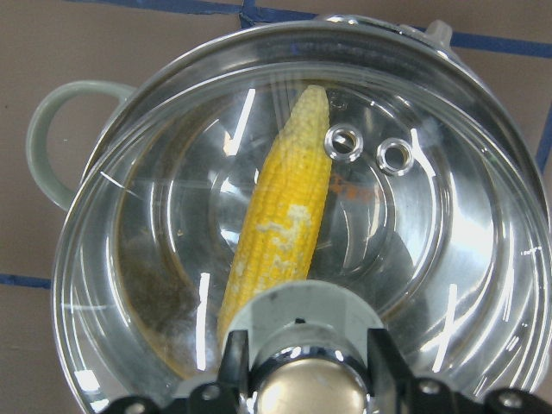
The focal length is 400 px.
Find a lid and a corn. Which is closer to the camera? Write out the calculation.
Lid: at (382, 194), depth ≈ 27.3 cm
Corn: at (279, 236), depth ≈ 23.7 cm
Compare the depths: 23.7 < 27.3
Answer: corn
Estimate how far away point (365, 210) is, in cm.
28.2
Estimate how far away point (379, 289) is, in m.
0.291
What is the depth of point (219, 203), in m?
0.255
